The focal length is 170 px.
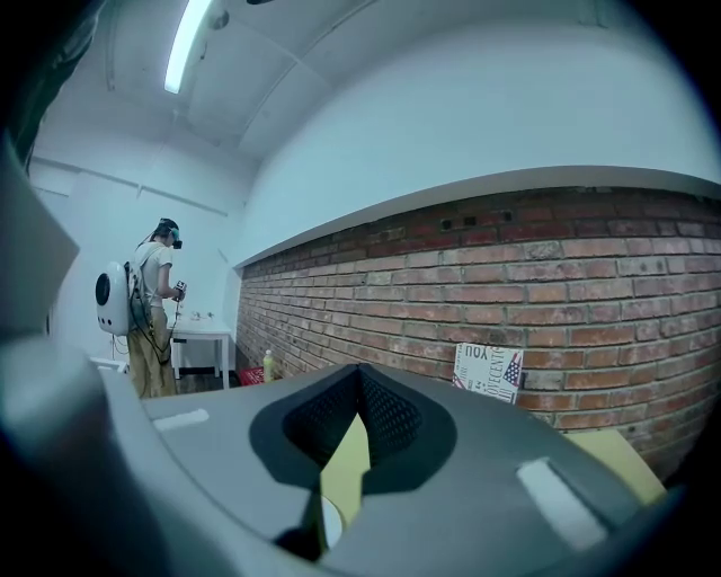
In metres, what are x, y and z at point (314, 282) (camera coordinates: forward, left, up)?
(0.893, 0.241, 0.010)

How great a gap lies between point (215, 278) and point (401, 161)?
7.655ft

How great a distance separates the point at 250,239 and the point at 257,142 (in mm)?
1582

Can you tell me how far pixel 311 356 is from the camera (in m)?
0.822

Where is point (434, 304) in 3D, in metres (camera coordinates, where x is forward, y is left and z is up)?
(0.497, -0.228, -0.064)

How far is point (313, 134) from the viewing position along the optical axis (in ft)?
3.329

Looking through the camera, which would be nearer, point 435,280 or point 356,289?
point 435,280

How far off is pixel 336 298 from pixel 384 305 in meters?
0.257

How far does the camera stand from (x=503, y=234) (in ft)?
1.288

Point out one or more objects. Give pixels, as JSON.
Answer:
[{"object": "person", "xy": [152, 303]}]

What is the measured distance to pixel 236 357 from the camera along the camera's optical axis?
1759mm

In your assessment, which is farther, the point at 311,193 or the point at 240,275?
the point at 240,275

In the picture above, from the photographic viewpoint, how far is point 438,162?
40.6cm

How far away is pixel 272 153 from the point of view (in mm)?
1754

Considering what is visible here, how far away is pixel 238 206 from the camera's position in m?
1.949

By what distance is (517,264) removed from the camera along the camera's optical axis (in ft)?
1.188

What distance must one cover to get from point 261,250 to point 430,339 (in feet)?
4.021

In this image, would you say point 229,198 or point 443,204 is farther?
point 229,198
